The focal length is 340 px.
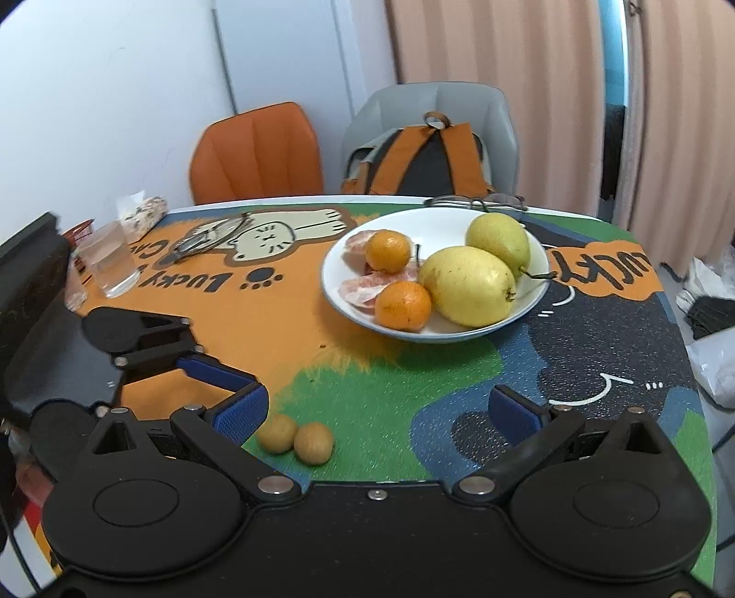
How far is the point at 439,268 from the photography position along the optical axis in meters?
0.252

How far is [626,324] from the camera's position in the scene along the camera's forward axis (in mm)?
251

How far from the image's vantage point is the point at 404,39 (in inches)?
44.75

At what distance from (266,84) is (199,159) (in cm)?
36.3

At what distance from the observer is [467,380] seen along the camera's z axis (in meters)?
0.240

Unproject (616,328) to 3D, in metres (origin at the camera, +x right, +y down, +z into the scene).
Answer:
(0.213, 0.022, 0.250)

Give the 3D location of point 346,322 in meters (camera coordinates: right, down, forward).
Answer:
(-0.028, 0.017, 0.308)

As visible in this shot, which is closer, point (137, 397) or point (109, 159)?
point (137, 397)

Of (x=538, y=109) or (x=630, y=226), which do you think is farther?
(x=630, y=226)

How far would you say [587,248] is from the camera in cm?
35.1

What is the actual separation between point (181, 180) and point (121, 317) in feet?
3.407

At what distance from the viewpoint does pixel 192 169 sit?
1.000 meters

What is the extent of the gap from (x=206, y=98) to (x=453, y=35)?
1.012 m

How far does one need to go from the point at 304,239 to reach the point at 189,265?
0.183m

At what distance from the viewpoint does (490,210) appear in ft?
1.396

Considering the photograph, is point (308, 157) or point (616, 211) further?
point (616, 211)

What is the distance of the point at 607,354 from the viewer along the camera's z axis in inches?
9.09

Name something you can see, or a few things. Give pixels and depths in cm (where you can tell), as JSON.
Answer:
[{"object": "table", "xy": [285, 322], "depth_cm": 31.9}, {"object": "clear glass", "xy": [108, 260]}, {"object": "cartoon cat", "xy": [267, 237], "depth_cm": 47.5}]
